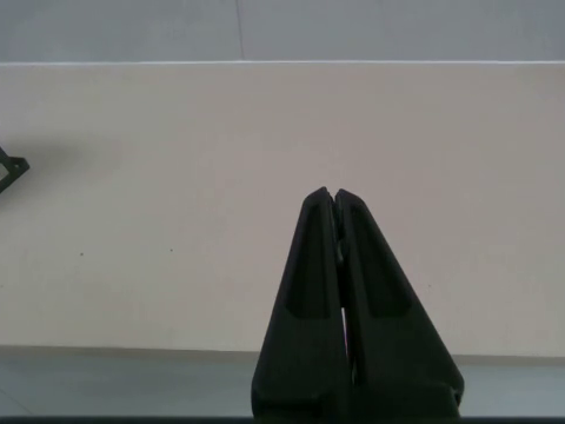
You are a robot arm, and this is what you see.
Euclidean distance the surface at x=459, y=99 to the surface at x=443, y=174 = 18.9 cm
distance from camera to the surface at x=459, y=99 = 55.7 cm
distance between the surface at x=502, y=363 and the surface at x=8, y=140 = 61.5 cm
the surface at x=502, y=363 distance to camera = 29.2 cm
nearest to cam (the surface at x=443, y=174|the surface at x=8, y=140) = the surface at x=443, y=174
spatial distance the surface at x=2, y=37 to the surface at x=526, y=173 = 93.3 cm
